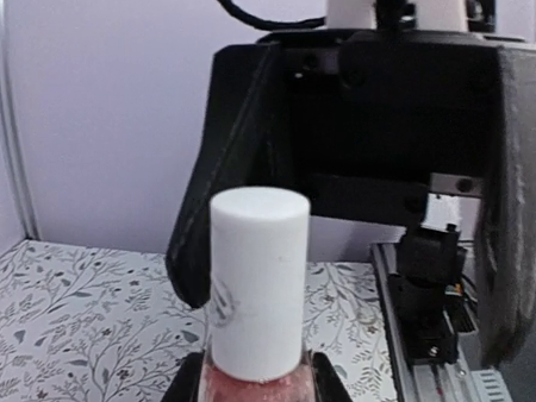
will need to grip the white cap at 260,224, how wide is it
=> 0.014 m
Give me the depth of the white cap at 260,224.
=> 0.056 m
